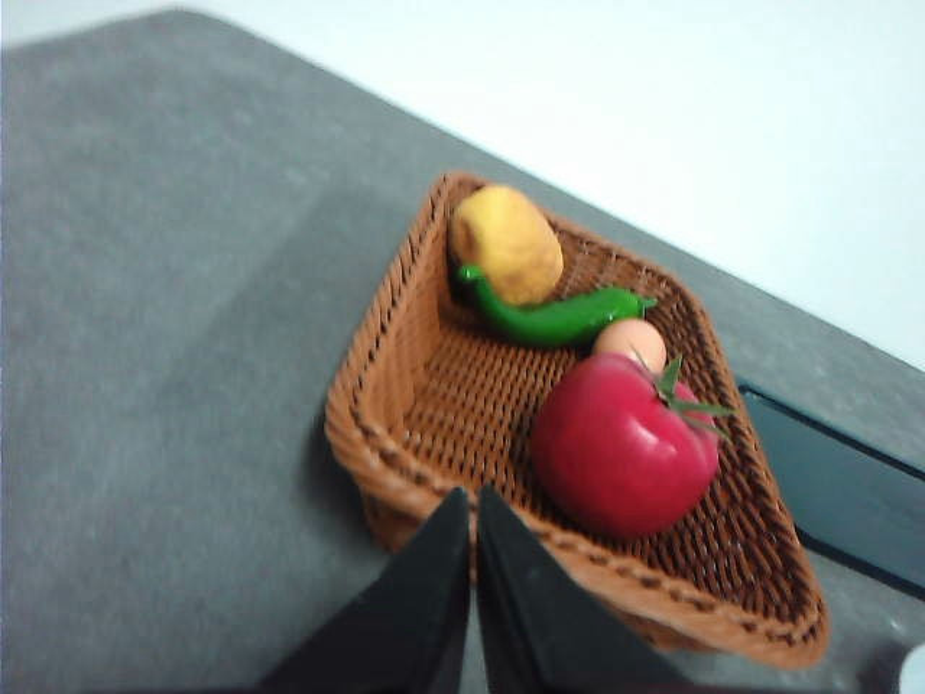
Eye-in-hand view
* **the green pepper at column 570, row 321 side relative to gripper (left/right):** right
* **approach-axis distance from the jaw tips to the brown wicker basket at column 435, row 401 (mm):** 188
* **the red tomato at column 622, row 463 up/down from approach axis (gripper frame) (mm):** down: 61
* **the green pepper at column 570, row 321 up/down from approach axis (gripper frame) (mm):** down: 52
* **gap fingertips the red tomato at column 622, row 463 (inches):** 5.8
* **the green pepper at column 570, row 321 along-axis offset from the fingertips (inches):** 10.6
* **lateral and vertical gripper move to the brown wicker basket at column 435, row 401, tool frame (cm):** left: 2.0, down: 6.6
